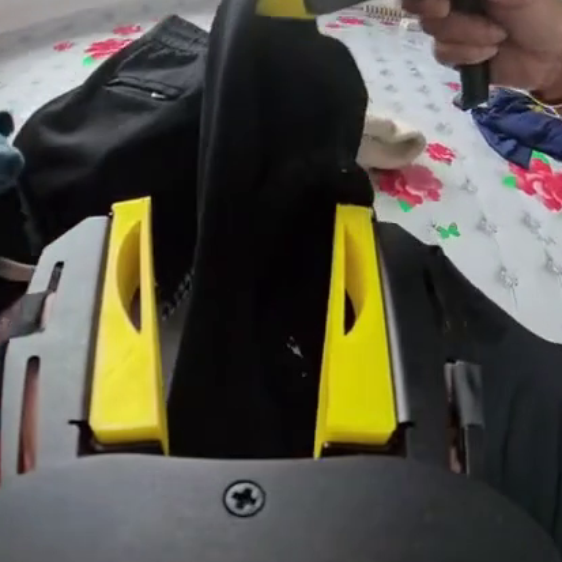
**Question:** Hey, which is nearer the camera, the spot at 430,87 or the spot at 106,188?
**Answer:** spot at 106,188

**Question:** Depth of the spot at 374,64 from the viewer, in centimetres? Digits only.
**Answer:** 123.6

**Question:** Check which of the spot at 559,206 and the spot at 67,31 is farther from the camera.
**Answer:** spot at 67,31

**Question:** Nearer to camera: the spot at 18,259, or the spot at 388,531?
**Answer:** spot at 388,531

**Question:** Measure the spot at 374,64 to the spot at 559,206, straight line. Report lengths in centimetres. Digits only.
**Answer:** 83.7

**Question:** how far away is the spot at 388,531 from the spot at 430,87
Report lengths in centimetres. Digits only.
**Answer:** 139.9

**Question:** Based on this photo, what's the distance between the spot at 67,31 and the spot at 18,259, in centimetres? Digits only.
**Answer:** 145.0

